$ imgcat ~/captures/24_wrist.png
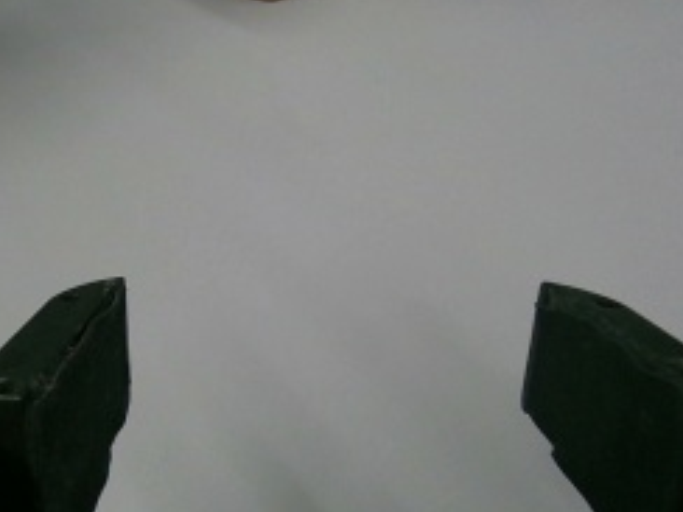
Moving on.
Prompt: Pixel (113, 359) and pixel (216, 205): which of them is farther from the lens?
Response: Pixel (216, 205).

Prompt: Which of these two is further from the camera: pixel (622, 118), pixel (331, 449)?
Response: Pixel (622, 118).

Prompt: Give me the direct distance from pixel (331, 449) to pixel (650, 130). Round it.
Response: About 8 in.

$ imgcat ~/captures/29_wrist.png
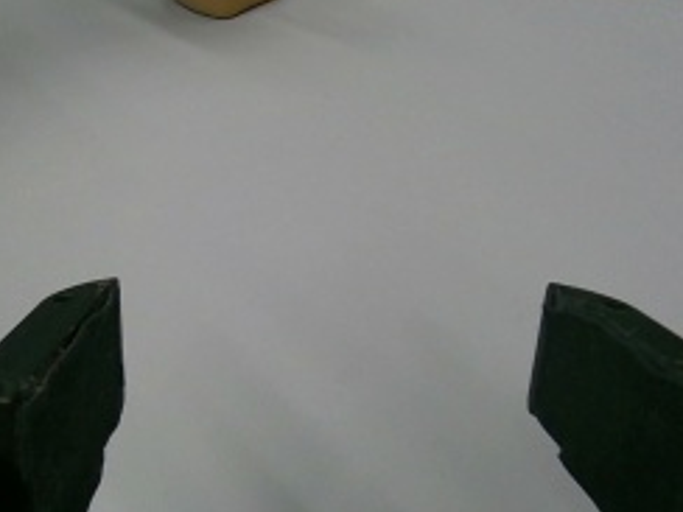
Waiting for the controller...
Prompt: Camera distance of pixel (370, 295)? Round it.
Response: About 9 in.

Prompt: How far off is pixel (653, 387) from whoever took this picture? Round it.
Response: About 3 in.

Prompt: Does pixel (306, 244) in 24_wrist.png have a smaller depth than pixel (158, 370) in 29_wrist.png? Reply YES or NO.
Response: NO.

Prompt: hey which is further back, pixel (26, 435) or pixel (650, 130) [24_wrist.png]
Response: Pixel (650, 130).

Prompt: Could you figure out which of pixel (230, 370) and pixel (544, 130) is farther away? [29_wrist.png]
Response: Pixel (544, 130).

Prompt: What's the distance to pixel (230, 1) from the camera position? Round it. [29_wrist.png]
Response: About 15 in.

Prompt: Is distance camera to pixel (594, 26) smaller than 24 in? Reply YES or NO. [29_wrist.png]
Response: YES.

